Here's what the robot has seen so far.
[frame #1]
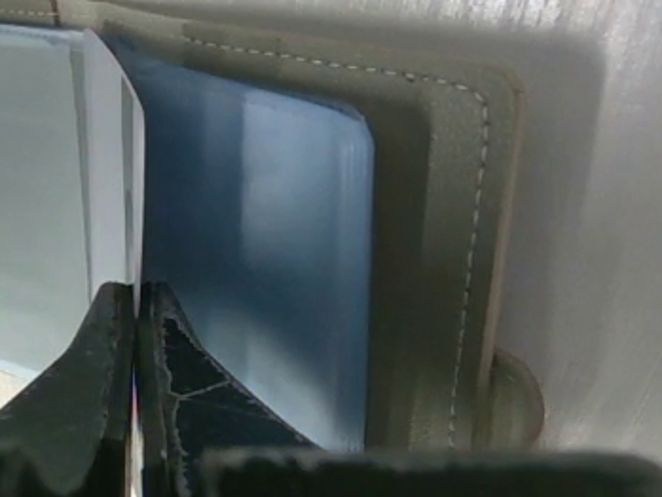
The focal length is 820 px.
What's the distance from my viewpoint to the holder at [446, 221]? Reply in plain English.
That's 0.125 metres.

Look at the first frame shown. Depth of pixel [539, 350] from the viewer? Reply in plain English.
Close to 0.130 metres.

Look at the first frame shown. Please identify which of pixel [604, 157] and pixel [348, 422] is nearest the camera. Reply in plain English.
Pixel [604, 157], it seems.

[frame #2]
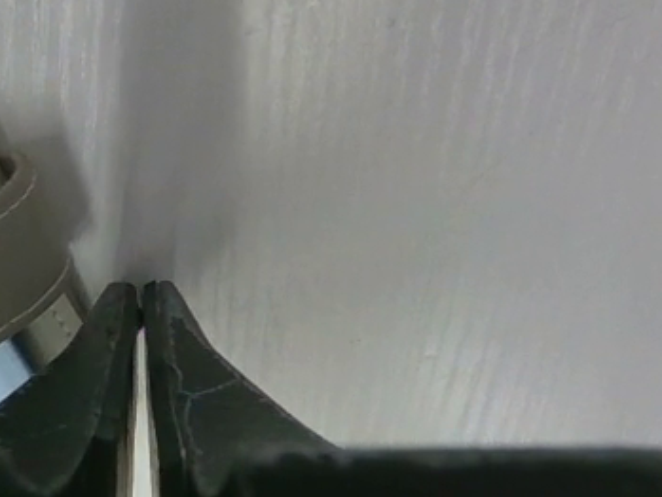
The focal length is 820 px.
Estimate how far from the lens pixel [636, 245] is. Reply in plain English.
About 0.166 metres.

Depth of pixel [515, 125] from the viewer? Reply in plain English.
0.147 metres from the camera.

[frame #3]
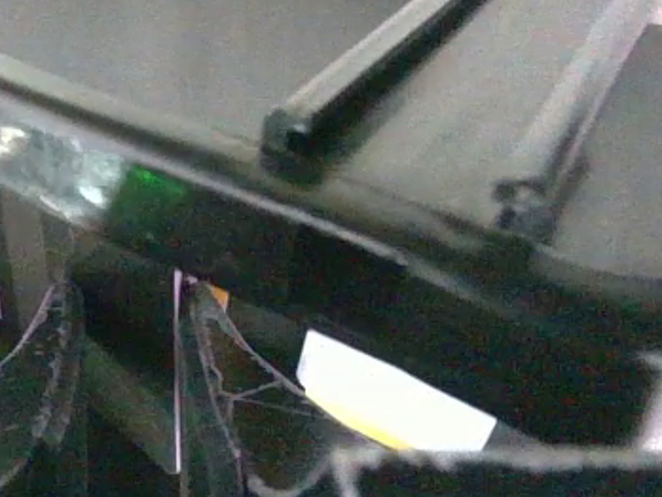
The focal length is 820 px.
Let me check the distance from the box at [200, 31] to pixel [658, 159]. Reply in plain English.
About 0.049 metres, straight-line.

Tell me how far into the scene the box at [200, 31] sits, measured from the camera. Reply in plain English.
Roughly 0.095 metres.

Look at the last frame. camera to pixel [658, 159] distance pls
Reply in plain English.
Looks like 0.086 metres.

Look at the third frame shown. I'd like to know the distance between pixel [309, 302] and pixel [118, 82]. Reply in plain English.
Around 0.032 metres, point to point.

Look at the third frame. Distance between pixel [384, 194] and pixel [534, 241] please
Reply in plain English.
Around 0.012 metres.

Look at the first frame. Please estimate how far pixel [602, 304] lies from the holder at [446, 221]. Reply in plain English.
About 0.023 metres.

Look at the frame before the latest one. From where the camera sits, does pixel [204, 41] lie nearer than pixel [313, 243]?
yes

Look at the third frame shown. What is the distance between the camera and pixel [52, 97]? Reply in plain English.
Looks like 0.072 metres.

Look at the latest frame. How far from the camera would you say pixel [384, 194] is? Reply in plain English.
It's roughly 0.069 metres from the lens.

